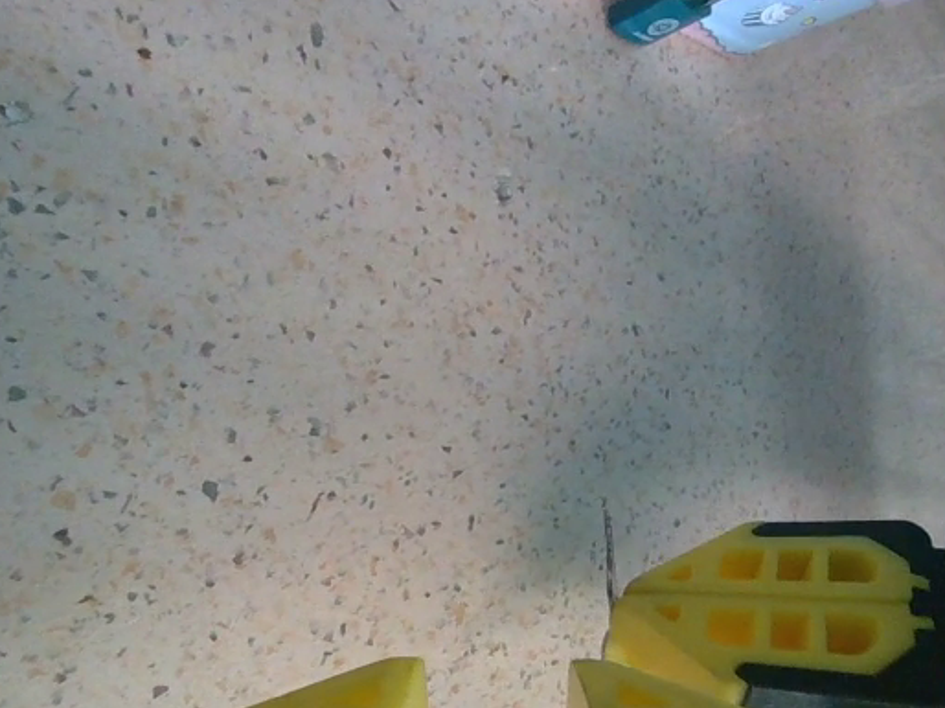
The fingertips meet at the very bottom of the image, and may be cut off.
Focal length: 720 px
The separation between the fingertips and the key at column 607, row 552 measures 150 mm.
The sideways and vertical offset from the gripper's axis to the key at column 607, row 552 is 36 mm to the right and 71 mm down.
